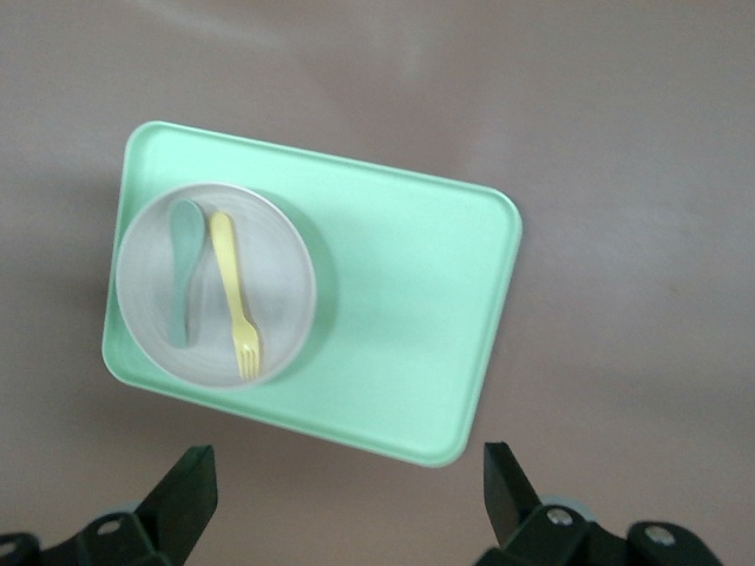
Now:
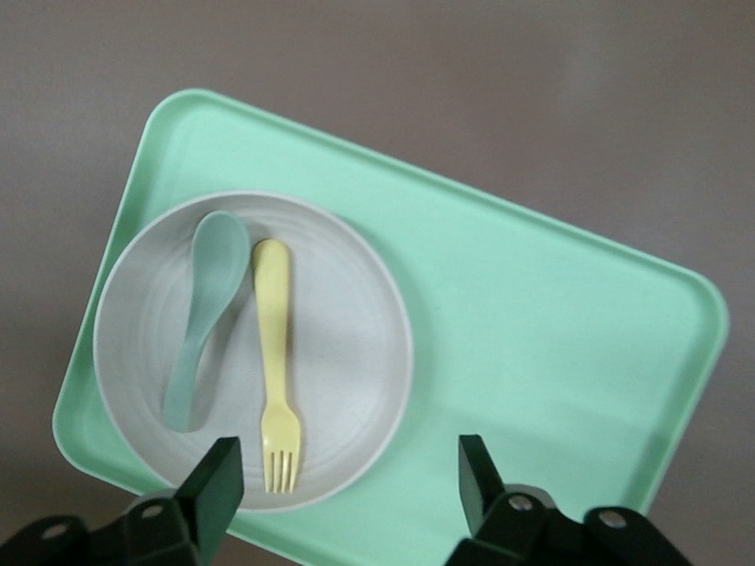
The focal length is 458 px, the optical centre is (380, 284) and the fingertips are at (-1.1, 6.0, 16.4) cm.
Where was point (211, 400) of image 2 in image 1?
[198, 324]
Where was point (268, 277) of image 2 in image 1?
[220, 238]
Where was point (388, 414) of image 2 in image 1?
[306, 314]
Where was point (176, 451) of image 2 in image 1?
[182, 361]
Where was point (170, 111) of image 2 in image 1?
[141, 137]
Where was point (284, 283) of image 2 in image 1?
[231, 240]
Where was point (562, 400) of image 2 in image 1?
[424, 289]
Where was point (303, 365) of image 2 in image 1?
[252, 292]
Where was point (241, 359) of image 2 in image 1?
[212, 294]
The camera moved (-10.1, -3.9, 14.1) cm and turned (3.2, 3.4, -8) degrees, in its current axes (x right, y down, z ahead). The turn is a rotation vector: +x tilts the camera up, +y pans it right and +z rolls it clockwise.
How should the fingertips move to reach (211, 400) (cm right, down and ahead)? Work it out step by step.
Same point in image 1: (198, 324)
Lens distortion: small
Without the rotation = (198, 324) rotated by (-3.2, -3.4, 8) degrees = (159, 323)
Disparity in y = 323 − 400 = -77 px
Pixels from centre = 323 − 284 = 39 px
Depth = (focal length × move down − pixels from centre × move ahead) ÷ disparity = (458 × (-3.9) − 39 × 14.1) ÷ (-77) = (-1786.2 − 549.9) ÷ (-77) = -2336.1 ÷ (-77) = 30.3 cm
Right of the camera = (x − centre x) × depth ÷ focal length = (211 − 380) × 30.3 ÷ 458 = -11.2 cm
Down from the camera = (y − centre y) × depth ÷ focal length = (400 − 284) × 30.3 ÷ 458 = 7.7 cm
Offset = (right, down, depth) − fingertips = (-11.2, 7.7, 30.3) − (-1.1, 6.0, 16.4) = (-10.1, 1.7, 13.9) cm
Is that point where the fingertips would close? no
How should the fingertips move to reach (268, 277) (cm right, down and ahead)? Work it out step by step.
Same point in image 1: (220, 238)
Lens distortion: small
Without the rotation = (220, 238) rotated by (-3.2, -3.4, 8) degrees = (196, 239)
Disparity in x = 196 − 268 = -72 px
Pixels from centre = 196 − 380 = -184 px
Depth = (focal length × move right − pixels from centre × move ahead) ÷ disparity = (458 × (-10.1) − (-184) × 14.1) ÷ (-72) = (-4625.8 − (-2594.4)) ÷ (-72) = -2031.4 ÷ (-72) = 28.2 cm
Right of the camera = (x − centre x) × depth ÷ focal length = (268 − 380) × 28.2 ÷ 458 = -6.9 cm
Down from the camera = (y − centre y) × depth ÷ focal length = (277 − 284) × 28.2 ÷ 458 = -0.4 cm
Offset = (right, down, depth) − fingertips = (-6.9, -0.4, 28.2) − (-1.1, 6.0, 16.4) = (-5.8, -6.4, 11.8) cm
Is that point where the fingertips would close? no
